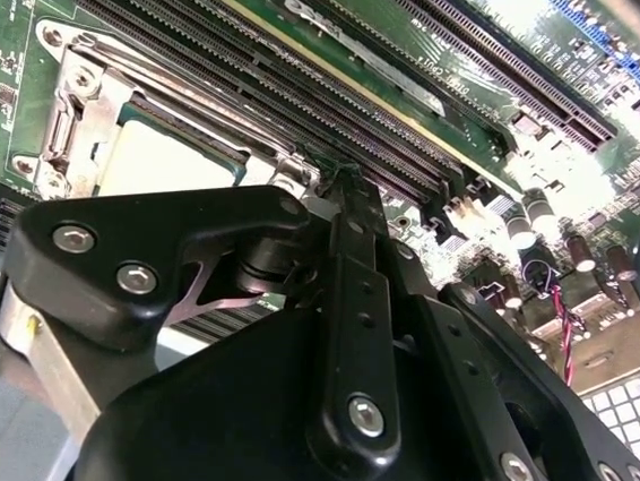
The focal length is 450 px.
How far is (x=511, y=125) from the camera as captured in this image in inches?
5.33

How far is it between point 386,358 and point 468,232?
0.253 feet

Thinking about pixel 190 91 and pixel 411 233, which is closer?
pixel 190 91

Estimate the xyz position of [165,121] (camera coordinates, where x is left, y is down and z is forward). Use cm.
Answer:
(4.9, -3.8, 14.0)

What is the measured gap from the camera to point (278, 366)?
75 millimetres

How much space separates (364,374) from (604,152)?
0.382 feet

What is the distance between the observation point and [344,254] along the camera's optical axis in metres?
0.104

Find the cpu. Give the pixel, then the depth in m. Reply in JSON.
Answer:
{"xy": [163, 162], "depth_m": 0.146}

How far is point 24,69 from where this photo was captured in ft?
0.448

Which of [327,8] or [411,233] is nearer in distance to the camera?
[327,8]

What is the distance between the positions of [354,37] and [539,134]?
6.6 cm

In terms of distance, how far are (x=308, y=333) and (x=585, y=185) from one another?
11.6cm

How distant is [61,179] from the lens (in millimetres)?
158

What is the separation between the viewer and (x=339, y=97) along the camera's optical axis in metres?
0.134

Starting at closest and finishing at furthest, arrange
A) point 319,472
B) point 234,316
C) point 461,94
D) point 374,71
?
point 319,472, point 374,71, point 461,94, point 234,316

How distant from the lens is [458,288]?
0.122m

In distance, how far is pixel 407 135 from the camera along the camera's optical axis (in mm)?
138

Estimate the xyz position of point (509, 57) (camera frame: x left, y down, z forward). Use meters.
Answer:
(-0.048, -0.046, 0.112)
